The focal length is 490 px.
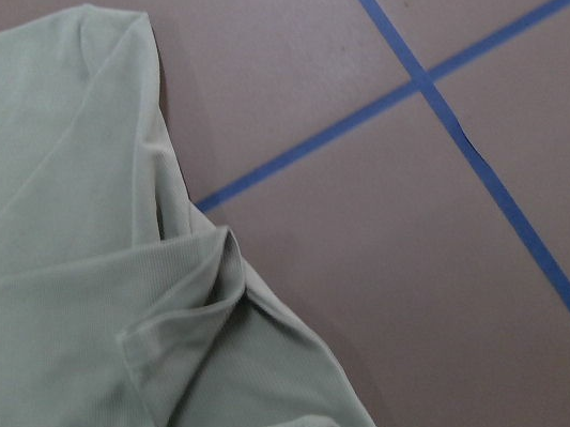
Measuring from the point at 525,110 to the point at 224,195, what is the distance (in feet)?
0.68

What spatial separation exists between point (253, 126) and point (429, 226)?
13.9 centimetres

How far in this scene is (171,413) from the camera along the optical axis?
29.8 cm

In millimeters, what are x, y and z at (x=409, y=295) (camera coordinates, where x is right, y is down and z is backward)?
(76, 51, -307)

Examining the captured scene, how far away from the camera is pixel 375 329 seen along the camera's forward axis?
1.003 feet

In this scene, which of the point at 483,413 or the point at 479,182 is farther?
the point at 479,182

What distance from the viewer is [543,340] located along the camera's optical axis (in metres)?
0.29

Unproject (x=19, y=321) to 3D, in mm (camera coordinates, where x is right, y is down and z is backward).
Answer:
(-176, 72, -327)

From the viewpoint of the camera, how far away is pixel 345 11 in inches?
14.19

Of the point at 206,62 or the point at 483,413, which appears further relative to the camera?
the point at 206,62

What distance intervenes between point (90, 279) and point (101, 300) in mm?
16

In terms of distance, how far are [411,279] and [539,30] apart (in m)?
0.19

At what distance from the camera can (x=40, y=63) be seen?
1.287 feet

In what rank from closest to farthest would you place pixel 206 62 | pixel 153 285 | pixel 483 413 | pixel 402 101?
pixel 483 413 < pixel 153 285 < pixel 402 101 < pixel 206 62

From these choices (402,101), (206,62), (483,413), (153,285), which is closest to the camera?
(483,413)

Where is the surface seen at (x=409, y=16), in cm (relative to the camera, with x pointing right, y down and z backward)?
(8.8, -14.0, -35.0)

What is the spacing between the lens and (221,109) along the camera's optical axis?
36.0 cm

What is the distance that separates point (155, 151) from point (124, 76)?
0.07 m

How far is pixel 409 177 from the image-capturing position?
0.32 m

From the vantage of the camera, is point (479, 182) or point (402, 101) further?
point (402, 101)

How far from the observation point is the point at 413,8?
0.35 meters

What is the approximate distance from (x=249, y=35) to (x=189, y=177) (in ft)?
0.39

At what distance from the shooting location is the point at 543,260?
11.71 inches
